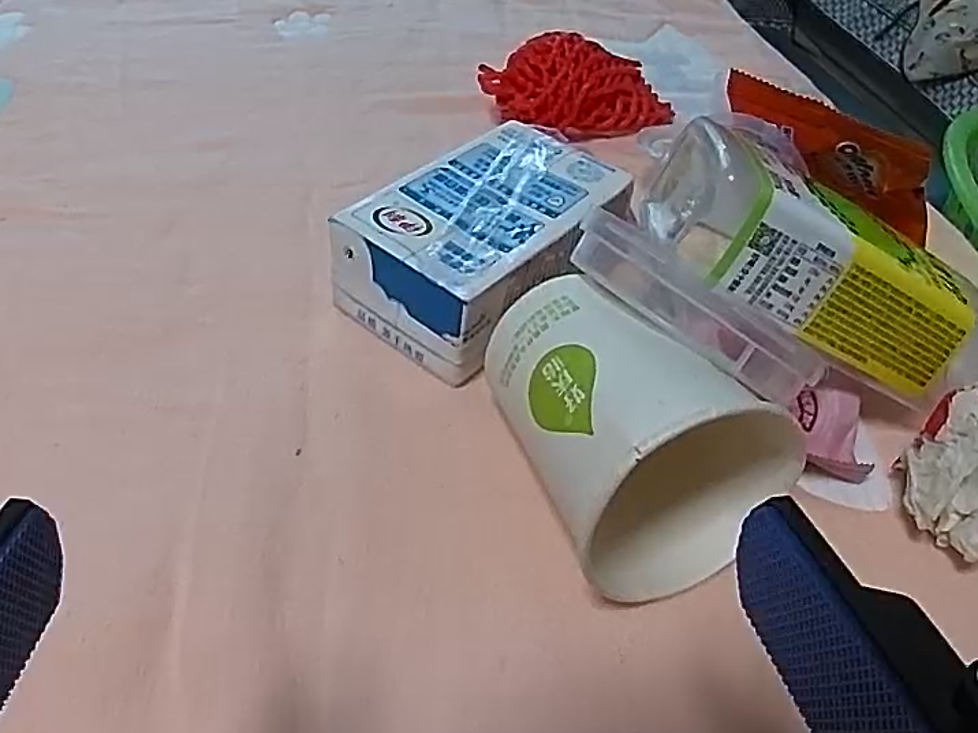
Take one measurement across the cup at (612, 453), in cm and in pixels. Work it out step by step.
Physical size ≈ 5.6 cm
Opposite edges: (564, 525), (684, 347)
Size in the image = √((684 − 564)² + (525 − 347)²) = 215 px
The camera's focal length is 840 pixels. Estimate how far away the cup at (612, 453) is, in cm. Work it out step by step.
Depth = focal length × physical size / size in the image = 840 × 5.6 / 215 = 21.9 cm
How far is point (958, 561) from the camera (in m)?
0.219
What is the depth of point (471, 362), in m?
0.287
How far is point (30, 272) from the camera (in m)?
0.341
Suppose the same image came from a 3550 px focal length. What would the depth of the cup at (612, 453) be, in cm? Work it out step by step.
Depth = focal length × physical size / size in the image = 3550 × 5.6 / 215 = 92.5 cm
